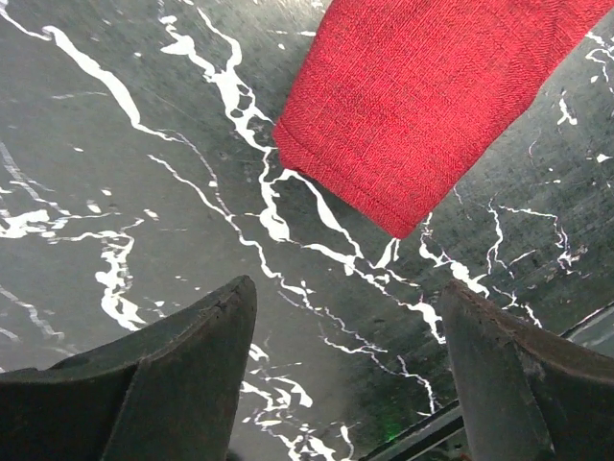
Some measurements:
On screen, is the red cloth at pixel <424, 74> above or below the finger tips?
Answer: above
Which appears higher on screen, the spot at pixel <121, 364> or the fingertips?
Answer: the fingertips
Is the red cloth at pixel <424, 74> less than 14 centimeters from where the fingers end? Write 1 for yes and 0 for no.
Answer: 1
